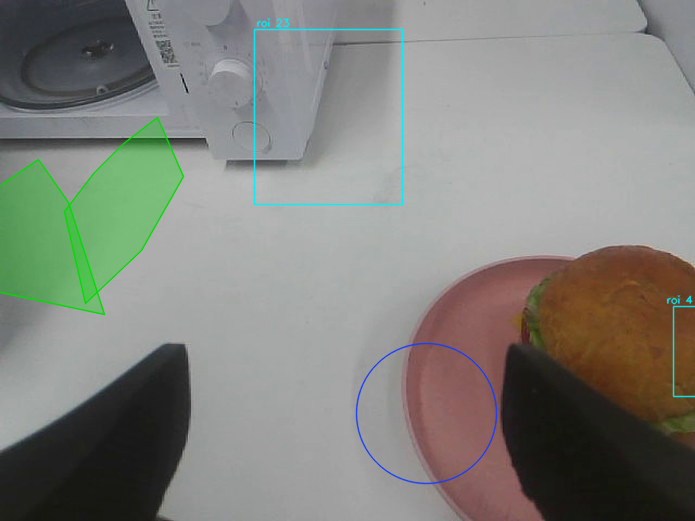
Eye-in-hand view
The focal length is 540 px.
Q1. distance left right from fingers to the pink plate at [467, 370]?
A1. right 8.7cm

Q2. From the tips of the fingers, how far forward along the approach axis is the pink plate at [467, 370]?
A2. 21.7cm

